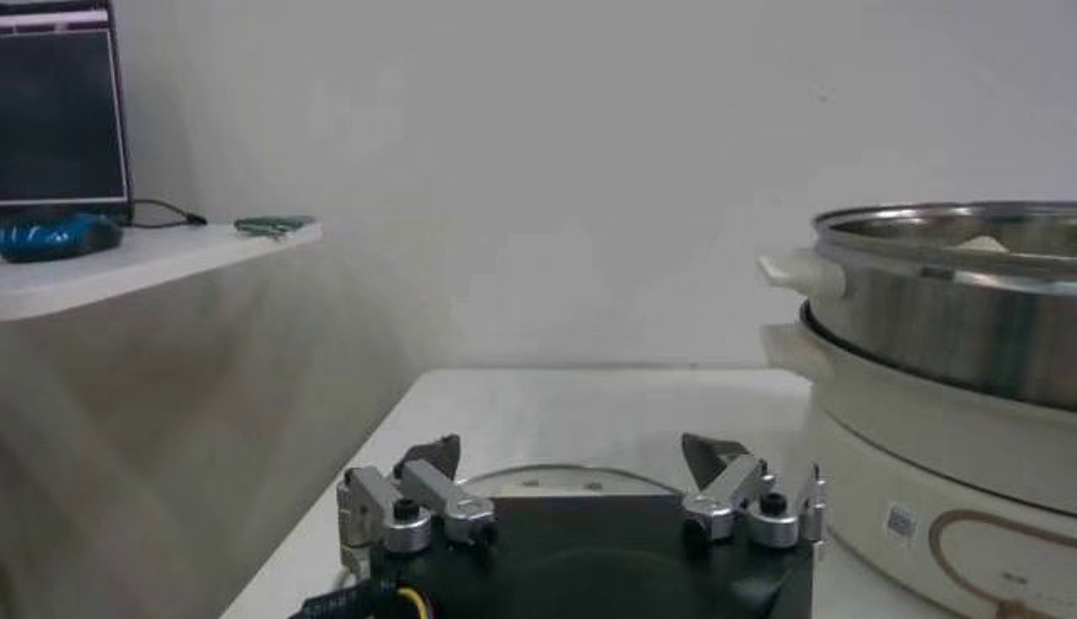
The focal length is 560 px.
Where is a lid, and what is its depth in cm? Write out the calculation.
Position in the image: (547, 480)
Opposite edges: (465, 480), (652, 480)
Size in pixels = 652 - 465 = 187 px
Physical size ≈ 16.5 cm
Distance = focal length · physical size / size in pixels = 560 · 16.5 / 187 = 49.4 cm
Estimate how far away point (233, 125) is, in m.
0.715
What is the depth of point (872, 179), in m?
0.636
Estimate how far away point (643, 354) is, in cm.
73.7
